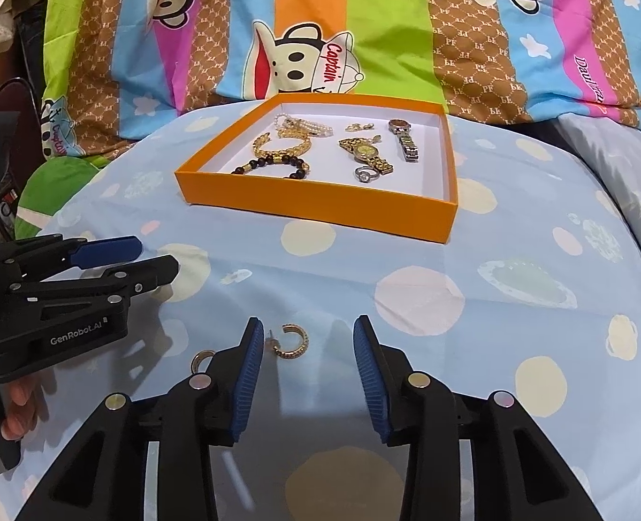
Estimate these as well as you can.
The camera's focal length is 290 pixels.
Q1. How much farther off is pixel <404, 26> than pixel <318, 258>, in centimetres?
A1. 17.6

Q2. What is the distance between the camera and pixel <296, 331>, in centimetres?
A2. 14.3

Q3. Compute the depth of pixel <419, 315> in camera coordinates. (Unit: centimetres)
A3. 14.3

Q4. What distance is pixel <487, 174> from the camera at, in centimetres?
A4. 22.6

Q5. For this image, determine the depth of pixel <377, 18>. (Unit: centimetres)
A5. 35.8

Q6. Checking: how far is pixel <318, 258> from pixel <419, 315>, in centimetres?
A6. 6.8

